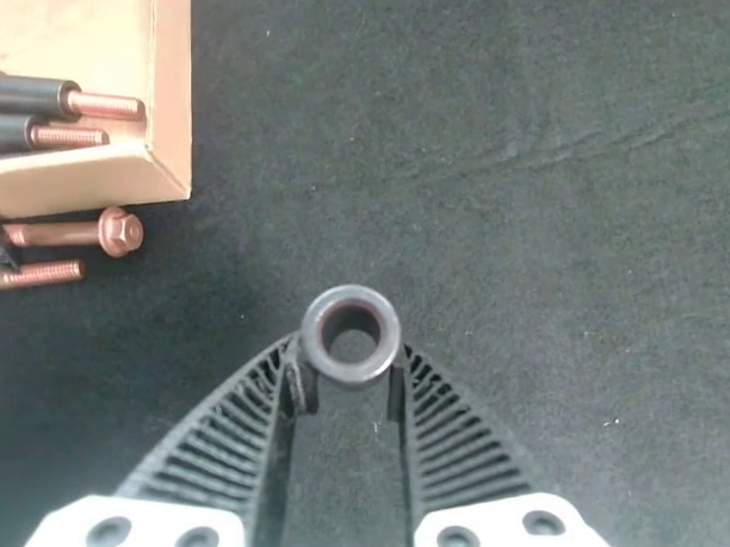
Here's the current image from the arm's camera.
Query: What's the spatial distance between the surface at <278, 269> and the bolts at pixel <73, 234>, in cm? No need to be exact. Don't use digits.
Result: Eight centimetres
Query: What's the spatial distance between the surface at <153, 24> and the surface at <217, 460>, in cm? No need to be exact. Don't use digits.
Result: Twenty centimetres
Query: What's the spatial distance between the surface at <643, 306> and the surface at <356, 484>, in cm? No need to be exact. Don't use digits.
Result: Thirteen centimetres
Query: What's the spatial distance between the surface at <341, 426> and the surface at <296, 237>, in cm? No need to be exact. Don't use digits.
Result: Eight centimetres
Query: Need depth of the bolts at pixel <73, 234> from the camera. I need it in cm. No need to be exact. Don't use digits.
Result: Twenty-three centimetres
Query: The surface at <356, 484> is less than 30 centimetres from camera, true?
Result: Yes
